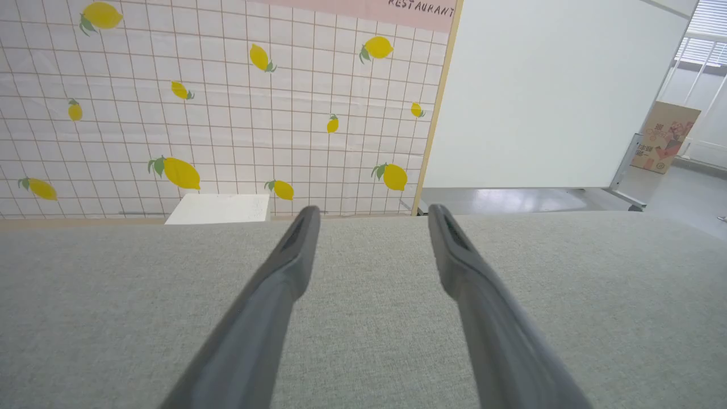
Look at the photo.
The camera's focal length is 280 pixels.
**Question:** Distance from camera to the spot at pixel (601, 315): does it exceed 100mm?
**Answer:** yes

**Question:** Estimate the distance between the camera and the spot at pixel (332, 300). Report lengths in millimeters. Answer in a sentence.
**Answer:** The range from the camera to the spot at pixel (332, 300) is 204mm.

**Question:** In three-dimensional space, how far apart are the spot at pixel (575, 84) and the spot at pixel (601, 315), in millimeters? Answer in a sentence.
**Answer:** A straight line from the spot at pixel (575, 84) to the spot at pixel (601, 315) would be 1209mm long.

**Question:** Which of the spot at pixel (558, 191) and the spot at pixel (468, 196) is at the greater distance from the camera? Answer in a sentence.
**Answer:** Between the spot at pixel (558, 191) and the spot at pixel (468, 196), the greater distance from the camera belongs to the spot at pixel (558, 191).

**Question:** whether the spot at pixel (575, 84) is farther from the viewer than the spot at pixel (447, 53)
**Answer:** yes

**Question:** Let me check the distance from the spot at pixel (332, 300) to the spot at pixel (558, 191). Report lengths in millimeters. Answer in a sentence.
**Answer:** The spot at pixel (332, 300) and the spot at pixel (558, 191) are 1664mm apart.

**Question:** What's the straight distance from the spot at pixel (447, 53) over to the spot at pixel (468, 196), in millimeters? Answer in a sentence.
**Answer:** The spot at pixel (447, 53) and the spot at pixel (468, 196) sit about 690mm from each other.

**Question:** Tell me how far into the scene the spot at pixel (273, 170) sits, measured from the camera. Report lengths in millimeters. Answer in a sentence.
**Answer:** Along the camera's viewing axis, the spot at pixel (273, 170) is 786mm out.

